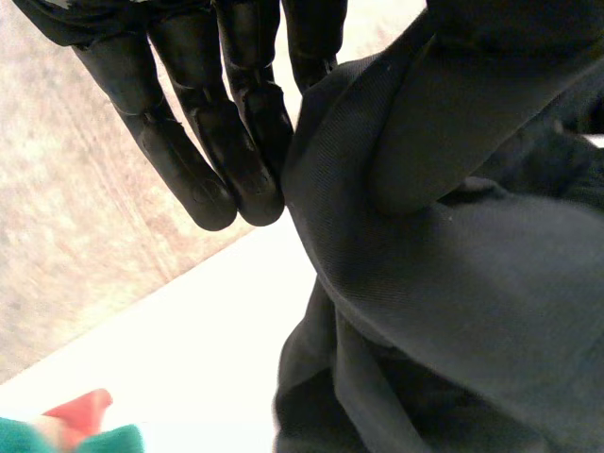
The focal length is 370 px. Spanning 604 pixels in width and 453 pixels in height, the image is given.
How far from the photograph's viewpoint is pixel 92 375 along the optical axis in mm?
519

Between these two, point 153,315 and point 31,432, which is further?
point 153,315

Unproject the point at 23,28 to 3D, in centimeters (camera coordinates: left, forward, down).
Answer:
(38.1, 50.2, -27.4)

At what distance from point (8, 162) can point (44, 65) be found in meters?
0.147

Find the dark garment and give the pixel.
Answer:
[453, 284]

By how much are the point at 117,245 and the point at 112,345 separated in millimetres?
162

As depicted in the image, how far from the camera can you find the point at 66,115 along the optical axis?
54.5 cm

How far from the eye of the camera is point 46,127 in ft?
1.749

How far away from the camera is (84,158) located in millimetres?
568

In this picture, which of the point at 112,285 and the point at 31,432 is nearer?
the point at 31,432

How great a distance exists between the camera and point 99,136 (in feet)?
1.886

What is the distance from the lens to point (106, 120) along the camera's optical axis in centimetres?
57.6

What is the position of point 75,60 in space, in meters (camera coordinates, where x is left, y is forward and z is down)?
(0.336, 0.541, -0.249)

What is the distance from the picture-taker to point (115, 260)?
621mm

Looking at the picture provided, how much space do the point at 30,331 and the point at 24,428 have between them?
0.994 ft

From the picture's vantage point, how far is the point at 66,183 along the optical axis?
1.837 ft

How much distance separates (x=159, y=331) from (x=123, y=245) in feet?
0.544
